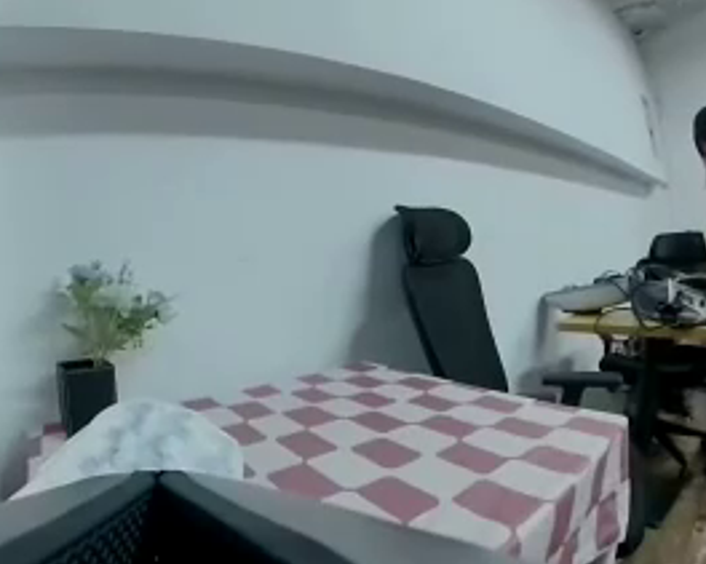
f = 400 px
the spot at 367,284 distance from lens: 46.3 inches
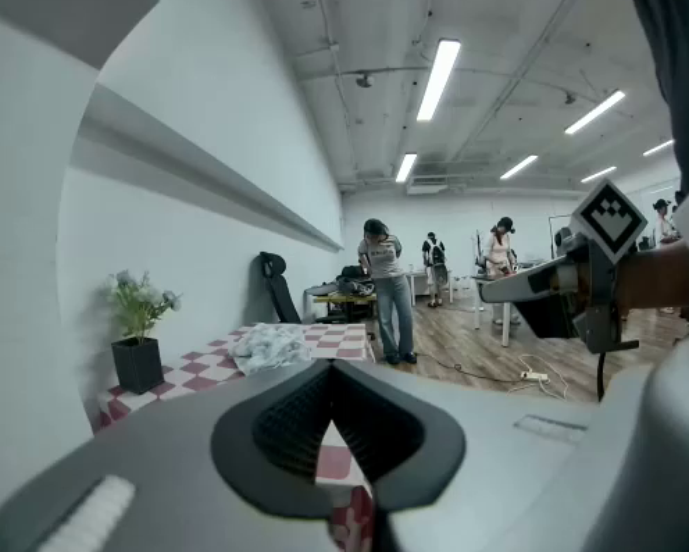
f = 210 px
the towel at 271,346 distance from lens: 20.8 inches
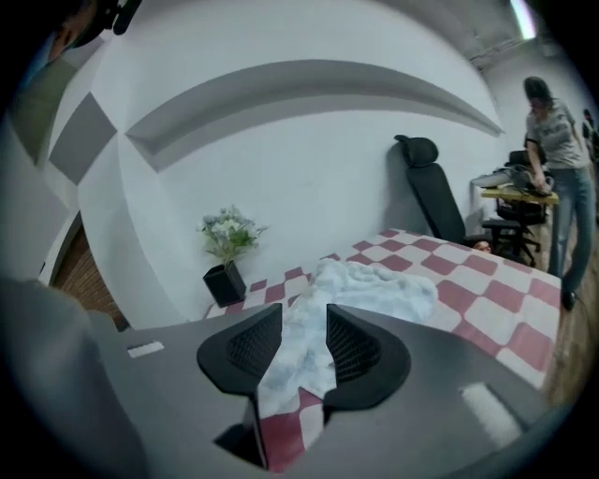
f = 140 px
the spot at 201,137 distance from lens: 16.5 inches
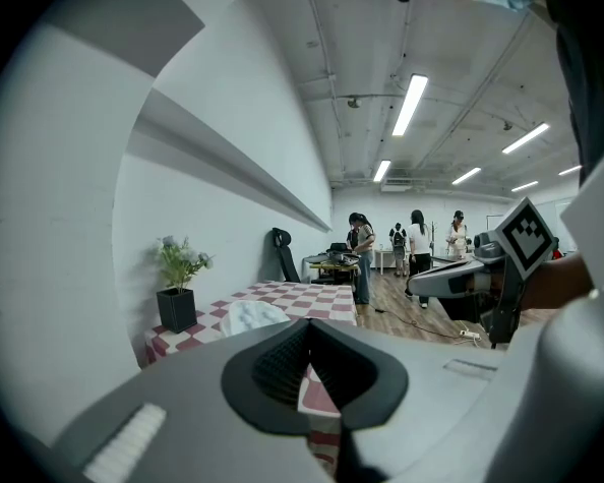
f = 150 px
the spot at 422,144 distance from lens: 106.9 inches
